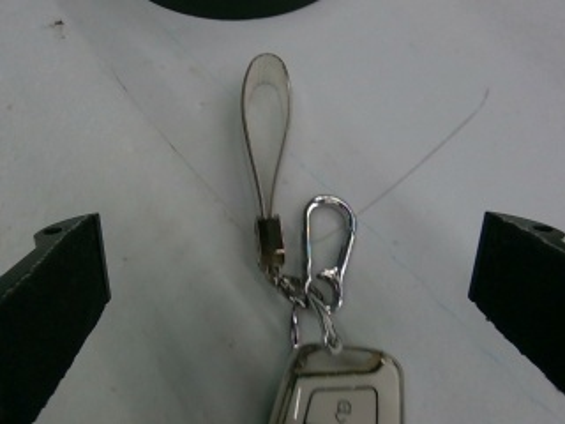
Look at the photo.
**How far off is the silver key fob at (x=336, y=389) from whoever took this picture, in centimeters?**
11.5 cm from the camera.

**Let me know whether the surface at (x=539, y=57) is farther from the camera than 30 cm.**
No.

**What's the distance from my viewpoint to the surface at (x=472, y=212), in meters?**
The depth is 0.162 m.

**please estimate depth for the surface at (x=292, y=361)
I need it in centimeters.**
About 12.3 cm.

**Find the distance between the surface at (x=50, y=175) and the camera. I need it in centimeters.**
Roughly 14.8 cm from the viewpoint.

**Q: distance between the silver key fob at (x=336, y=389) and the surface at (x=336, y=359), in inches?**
Best guess: 0.3 in.

